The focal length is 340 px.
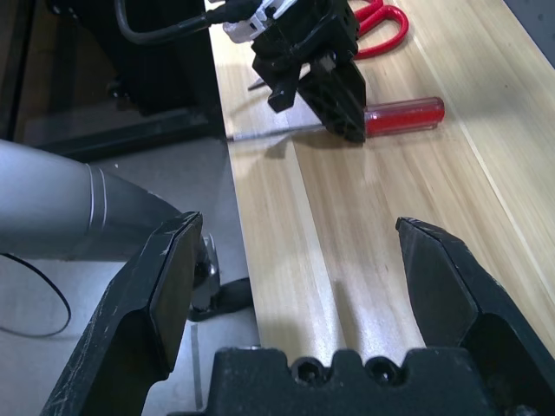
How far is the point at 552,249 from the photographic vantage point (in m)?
0.230

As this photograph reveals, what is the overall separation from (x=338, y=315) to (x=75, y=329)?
85.5cm

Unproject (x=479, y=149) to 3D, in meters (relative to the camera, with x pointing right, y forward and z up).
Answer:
(0.163, 0.265, 0.046)

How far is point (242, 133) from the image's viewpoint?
0.947 feet

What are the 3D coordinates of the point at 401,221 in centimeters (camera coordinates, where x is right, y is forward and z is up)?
(4.6, 12.1, -0.5)

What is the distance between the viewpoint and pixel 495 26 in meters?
0.316

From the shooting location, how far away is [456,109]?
28.2 cm

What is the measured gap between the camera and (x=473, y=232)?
23.9 cm

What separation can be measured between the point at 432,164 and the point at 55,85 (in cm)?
130.4

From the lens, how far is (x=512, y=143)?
26.5 centimetres

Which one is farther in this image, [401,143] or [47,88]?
[47,88]

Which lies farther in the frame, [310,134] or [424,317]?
[310,134]

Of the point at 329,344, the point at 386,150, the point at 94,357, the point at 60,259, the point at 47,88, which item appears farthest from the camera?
the point at 47,88

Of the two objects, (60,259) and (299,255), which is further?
(60,259)

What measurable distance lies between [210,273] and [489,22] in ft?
1.498

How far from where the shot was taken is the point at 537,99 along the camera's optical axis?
28.0 centimetres

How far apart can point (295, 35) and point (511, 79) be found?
20.8cm

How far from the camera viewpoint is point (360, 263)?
237 millimetres

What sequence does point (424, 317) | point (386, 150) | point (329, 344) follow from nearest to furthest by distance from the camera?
point (424, 317) → point (329, 344) → point (386, 150)

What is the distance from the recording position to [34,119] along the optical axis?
3.647 ft

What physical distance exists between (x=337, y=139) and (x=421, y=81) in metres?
0.096

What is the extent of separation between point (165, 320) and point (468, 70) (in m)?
0.326

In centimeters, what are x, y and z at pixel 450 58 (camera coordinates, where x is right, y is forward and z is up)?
(16.1, 30.5, 13.4)
